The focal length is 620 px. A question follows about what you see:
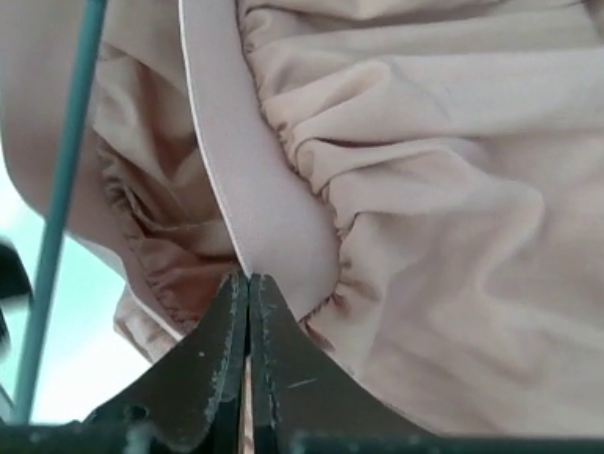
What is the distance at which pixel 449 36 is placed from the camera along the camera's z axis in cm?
22.5

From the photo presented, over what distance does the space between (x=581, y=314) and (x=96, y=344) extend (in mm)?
239

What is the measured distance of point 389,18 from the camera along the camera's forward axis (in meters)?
0.23

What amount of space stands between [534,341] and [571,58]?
9.3cm

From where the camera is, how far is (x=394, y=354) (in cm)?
20.2

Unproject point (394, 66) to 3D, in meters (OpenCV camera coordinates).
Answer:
(0.030, -0.053, 0.215)

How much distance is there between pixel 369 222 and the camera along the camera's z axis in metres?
0.21

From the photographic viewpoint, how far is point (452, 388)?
0.20 m

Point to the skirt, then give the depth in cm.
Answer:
(493, 140), 21.7 cm

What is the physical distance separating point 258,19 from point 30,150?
0.09m

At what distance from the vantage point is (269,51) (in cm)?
21.4

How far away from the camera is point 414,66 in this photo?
21.8cm

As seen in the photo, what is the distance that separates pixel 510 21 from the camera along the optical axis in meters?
0.22

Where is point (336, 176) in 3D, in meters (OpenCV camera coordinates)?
(0.010, -0.016, 0.206)

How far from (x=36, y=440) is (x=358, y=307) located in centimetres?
16.5
